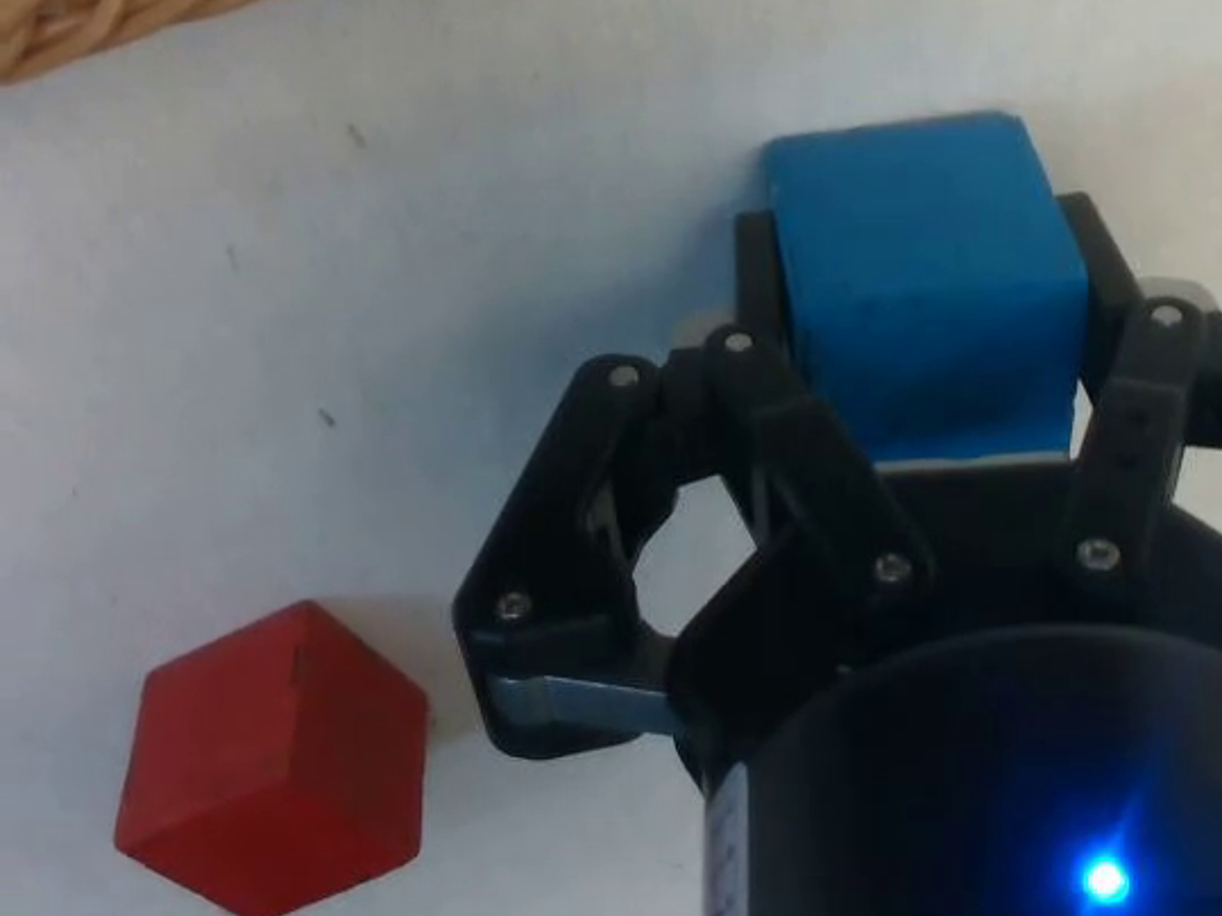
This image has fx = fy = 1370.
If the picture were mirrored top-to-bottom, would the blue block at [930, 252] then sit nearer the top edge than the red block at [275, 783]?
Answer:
no
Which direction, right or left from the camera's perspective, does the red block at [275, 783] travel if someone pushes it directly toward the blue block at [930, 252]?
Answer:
right
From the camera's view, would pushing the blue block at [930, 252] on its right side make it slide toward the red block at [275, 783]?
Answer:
yes
